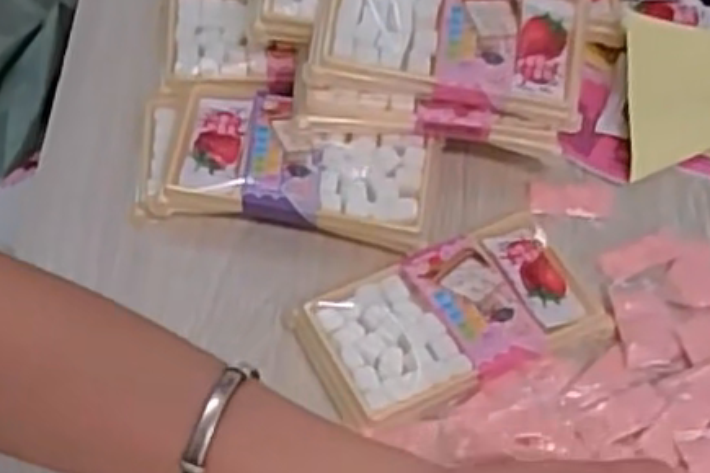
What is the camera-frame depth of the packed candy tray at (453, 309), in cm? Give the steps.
Opposite edges: (322, 378), (572, 269)
Real span across the line of sight ≈ 12.8 cm
Apparent span = √((572 − 322)² + (378 − 269)²) = 273 px
Focal length ≈ 1020 px
Distance from the camera = focal length × real span / apparent span = 1020 × 12.8 / 273 = 47.8 cm
